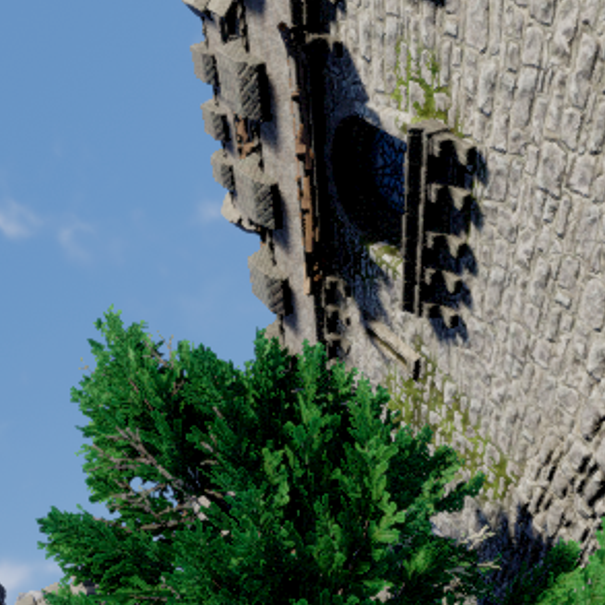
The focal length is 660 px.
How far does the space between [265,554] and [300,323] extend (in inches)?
742

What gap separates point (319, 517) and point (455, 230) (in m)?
10.5

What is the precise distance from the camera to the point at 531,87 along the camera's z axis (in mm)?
10945

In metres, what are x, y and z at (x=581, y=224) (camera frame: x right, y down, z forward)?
(4.52, -1.21, 10.75)

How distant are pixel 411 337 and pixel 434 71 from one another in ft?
20.3

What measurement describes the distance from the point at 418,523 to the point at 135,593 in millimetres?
8610

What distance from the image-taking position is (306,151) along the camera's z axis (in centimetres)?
1633

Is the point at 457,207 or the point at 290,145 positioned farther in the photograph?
the point at 290,145

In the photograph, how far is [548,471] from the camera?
12.6 metres

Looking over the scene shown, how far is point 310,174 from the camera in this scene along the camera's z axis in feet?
54.1

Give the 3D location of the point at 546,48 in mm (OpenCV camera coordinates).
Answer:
(3680, -3675, 10506)

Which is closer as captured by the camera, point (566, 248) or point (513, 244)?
point (566, 248)

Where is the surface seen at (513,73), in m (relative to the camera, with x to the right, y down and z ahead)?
(3.41, -3.54, 11.22)

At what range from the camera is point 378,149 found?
16759mm

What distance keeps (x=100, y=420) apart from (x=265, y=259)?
1725 centimetres

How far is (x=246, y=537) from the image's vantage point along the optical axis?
262cm

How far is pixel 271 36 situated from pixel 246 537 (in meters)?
16.0

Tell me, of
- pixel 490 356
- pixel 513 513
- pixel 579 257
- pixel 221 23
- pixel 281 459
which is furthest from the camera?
pixel 221 23

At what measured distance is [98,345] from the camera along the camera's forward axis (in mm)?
6351

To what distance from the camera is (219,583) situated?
2.66 meters

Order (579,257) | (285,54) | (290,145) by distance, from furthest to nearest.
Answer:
(290,145) > (285,54) > (579,257)

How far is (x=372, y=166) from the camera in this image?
17.2m

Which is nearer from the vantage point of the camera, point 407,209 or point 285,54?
point 407,209
